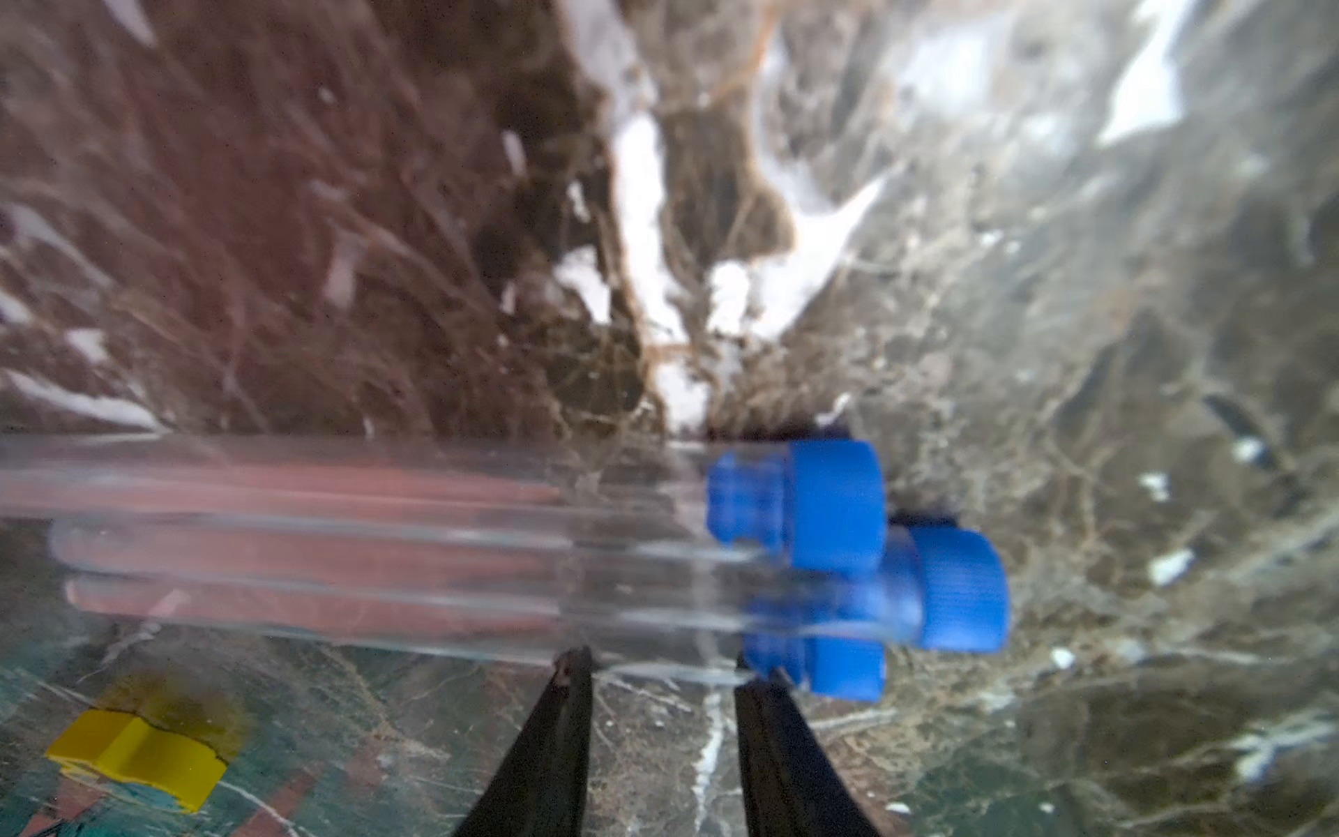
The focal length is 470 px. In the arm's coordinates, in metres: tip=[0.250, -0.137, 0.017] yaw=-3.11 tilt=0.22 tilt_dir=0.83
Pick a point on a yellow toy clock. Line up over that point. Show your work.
Yellow toy clock: at (137, 755)
Spot straight below the gripper: (661, 655)
Gap right in the picture ≈ -0.195 m
Gap up in the picture ≈ -0.102 m
Picture right, in the arm's axes = (cos(yaw), sin(yaw)) = (cos(-3.11), sin(-3.11)) = (-1.000, -0.032)
Picture up, in the arm's axes = (-sin(yaw), cos(yaw)) = (0.032, -1.000)
Move = gap right · picture right + gap up · picture up = -0.195 · (-1.000, -0.032) + (-0.102) · (0.032, -1.000) = (0.192, 0.108) m
Target = tip + move = (0.250, -0.137) + (0.192, 0.108) = (0.442, -0.029) m
Length of the move = √(0.192² + 0.108²) = 0.220 m
Already lined up (within 0.02 m)? 0.220 ≥ 0.02, so no
